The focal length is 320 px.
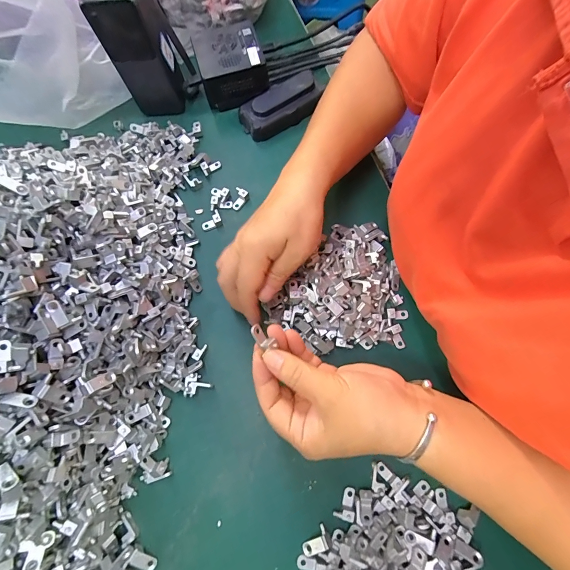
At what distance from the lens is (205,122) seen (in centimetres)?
40.1

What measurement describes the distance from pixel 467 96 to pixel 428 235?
93 mm

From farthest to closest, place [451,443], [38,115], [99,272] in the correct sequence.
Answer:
[38,115], [99,272], [451,443]

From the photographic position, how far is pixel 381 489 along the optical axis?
0.896ft

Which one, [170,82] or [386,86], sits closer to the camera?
[386,86]

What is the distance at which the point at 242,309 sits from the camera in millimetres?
288

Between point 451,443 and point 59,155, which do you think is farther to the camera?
point 59,155

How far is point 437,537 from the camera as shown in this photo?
25.5 cm

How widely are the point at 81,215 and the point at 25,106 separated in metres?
0.175

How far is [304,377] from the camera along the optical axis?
0.214m

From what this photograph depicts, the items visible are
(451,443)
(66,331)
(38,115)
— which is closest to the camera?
(451,443)

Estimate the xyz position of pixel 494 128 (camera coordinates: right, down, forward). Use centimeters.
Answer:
(12.1, -9.1, 18.5)

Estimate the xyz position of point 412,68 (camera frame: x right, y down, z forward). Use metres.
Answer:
(0.105, -0.179, 0.263)

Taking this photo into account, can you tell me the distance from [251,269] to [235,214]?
0.121 m

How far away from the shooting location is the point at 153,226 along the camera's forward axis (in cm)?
32.5

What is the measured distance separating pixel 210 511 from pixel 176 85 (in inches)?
18.11

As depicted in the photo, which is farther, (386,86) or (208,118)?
(208,118)

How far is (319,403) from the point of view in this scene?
0.204m

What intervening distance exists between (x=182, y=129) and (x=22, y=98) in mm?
166

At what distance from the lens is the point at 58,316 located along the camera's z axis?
25.2 centimetres

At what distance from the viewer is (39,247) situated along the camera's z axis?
0.269 meters

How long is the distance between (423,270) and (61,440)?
31.2 cm

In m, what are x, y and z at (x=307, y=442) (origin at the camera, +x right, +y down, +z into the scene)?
(0.015, 0.106, 0.213)
